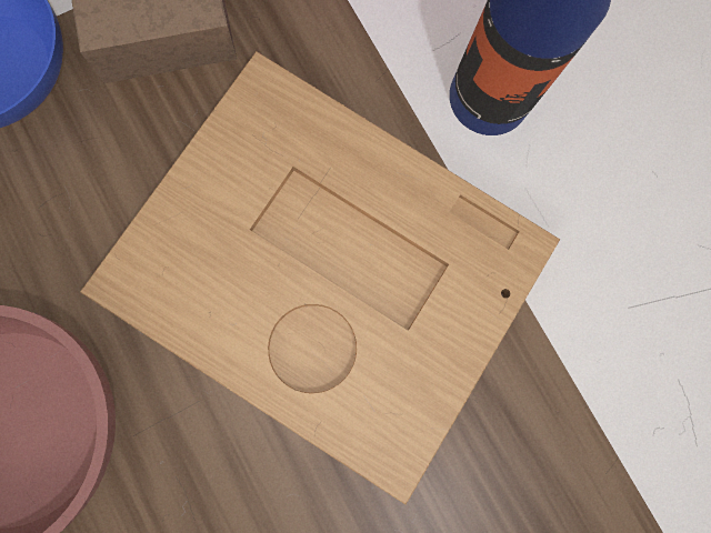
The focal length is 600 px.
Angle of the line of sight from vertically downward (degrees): 10
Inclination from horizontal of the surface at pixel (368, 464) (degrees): 0
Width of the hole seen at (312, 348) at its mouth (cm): 4.0
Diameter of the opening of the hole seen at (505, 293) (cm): 0.4
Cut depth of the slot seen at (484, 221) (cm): 0.4
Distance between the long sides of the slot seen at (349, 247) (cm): 3.7
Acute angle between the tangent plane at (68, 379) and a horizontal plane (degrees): 0
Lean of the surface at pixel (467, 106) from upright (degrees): 1
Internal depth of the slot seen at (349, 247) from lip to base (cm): 0.6
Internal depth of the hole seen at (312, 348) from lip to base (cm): 0.8
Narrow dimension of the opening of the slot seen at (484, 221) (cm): 1.1
